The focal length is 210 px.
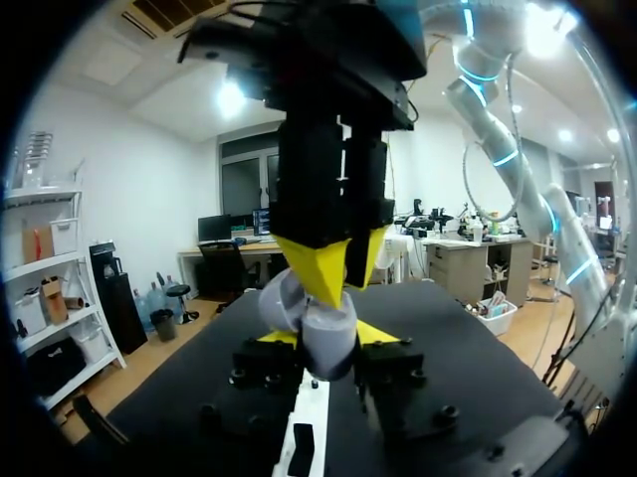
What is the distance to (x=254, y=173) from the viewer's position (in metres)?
3.04

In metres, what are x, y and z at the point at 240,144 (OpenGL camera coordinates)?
(-1.440, 1.626, -2.974)

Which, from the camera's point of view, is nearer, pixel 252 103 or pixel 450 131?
pixel 252 103

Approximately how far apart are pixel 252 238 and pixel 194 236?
958 mm

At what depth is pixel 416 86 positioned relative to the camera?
71.88 inches

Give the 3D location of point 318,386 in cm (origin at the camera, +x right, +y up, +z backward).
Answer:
(-1.3, -21.5, -26.1)

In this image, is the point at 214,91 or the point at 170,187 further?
the point at 170,187

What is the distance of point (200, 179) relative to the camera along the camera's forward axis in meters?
2.77

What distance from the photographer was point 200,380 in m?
0.25

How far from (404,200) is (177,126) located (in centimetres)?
338.4

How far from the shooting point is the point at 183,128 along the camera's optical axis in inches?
83.23

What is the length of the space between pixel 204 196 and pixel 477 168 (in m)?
4.23

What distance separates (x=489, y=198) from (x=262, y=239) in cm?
329.6

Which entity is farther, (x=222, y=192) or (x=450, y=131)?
(x=222, y=192)

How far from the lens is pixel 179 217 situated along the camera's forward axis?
7.701ft

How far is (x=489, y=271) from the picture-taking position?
1.35 metres

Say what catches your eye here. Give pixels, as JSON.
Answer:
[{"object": "earbud case", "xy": [320, 320]}]

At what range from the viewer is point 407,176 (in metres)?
2.69
